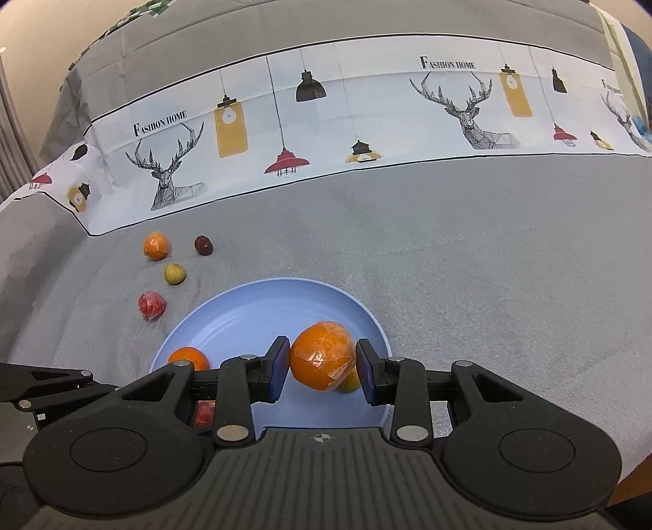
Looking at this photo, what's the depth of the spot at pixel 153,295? Approximately 12.1 inches.
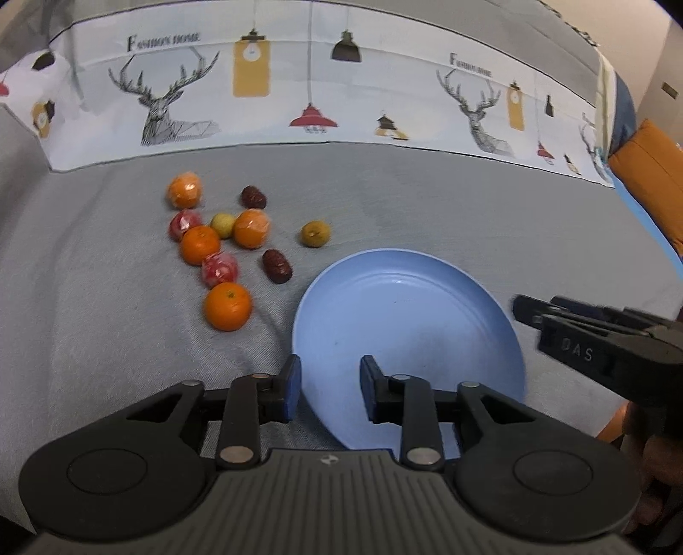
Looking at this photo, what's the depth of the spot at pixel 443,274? Approximately 11.7 inches.
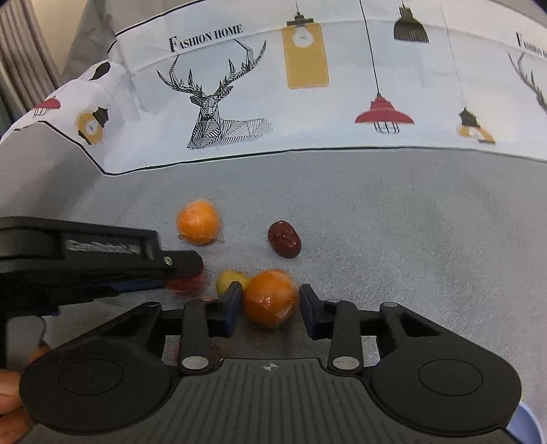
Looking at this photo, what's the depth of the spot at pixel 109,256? Approximately 3.5 inches.
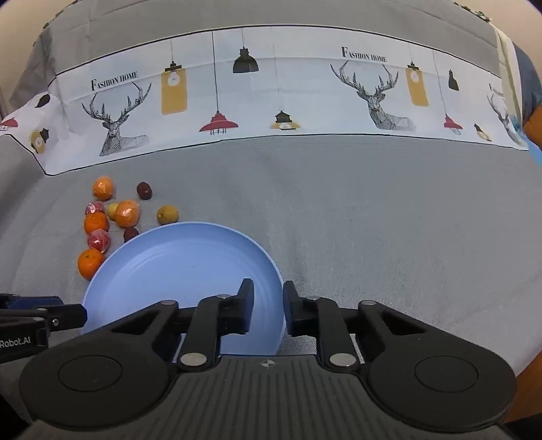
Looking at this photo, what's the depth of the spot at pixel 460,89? Approximately 20.8 inches.
